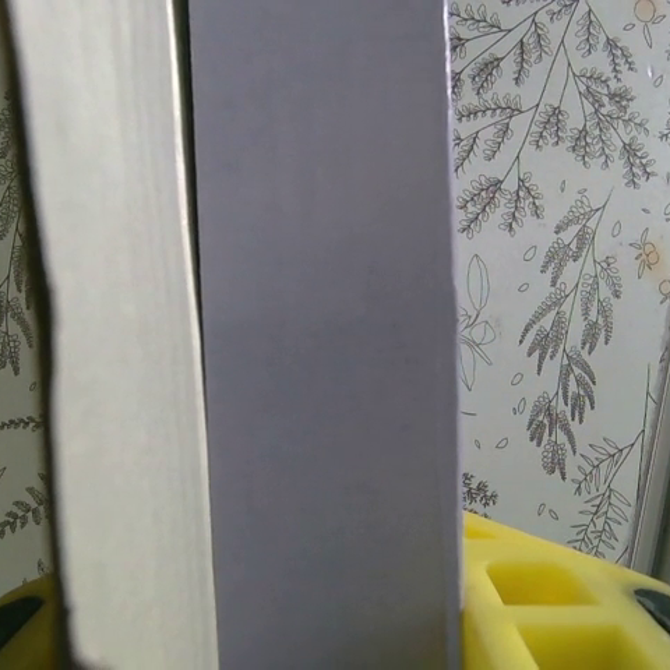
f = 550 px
**In the camera on the hand, the box at (x=323, y=321) is how much up or down from the gripper center line?
[A] up 5 cm [B] down 5 cm**
[A]

